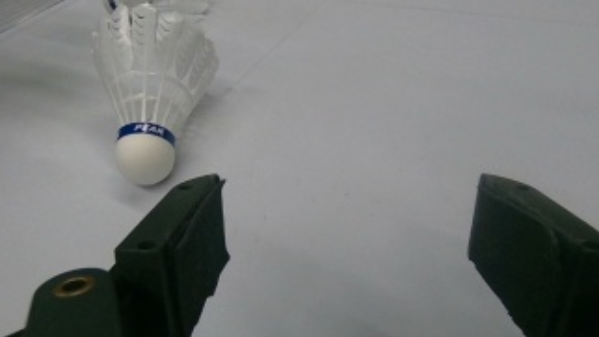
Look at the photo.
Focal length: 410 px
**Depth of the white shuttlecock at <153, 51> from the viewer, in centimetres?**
18.6

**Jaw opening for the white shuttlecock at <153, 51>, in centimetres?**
5.0

